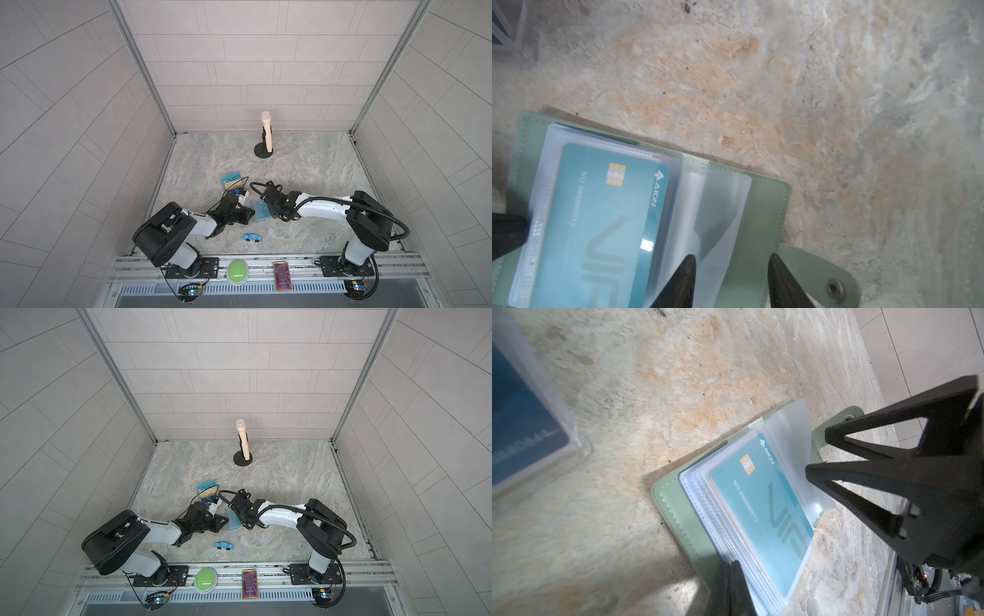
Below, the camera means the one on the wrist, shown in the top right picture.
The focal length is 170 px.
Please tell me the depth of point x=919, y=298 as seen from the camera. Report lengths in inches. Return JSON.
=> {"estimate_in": 5.6}
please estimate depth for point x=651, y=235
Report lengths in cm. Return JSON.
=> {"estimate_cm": 9.6}
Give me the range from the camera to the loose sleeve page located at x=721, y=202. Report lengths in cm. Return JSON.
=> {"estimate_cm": 10.9}
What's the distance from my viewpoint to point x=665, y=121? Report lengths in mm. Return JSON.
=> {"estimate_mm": 109}
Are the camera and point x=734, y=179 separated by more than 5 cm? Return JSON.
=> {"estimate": true}
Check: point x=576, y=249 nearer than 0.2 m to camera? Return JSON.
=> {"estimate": true}
